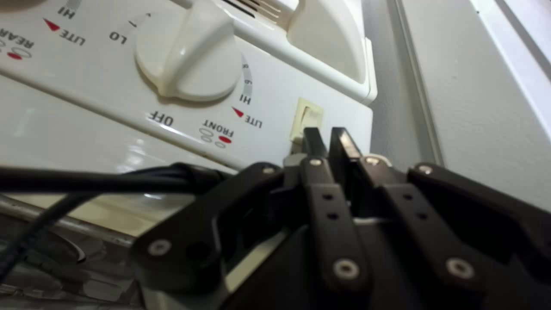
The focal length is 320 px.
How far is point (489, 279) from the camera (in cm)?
7.1
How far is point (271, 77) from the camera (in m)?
0.187
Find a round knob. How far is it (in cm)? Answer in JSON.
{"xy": [188, 54], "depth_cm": 14.7}
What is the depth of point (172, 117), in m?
0.147
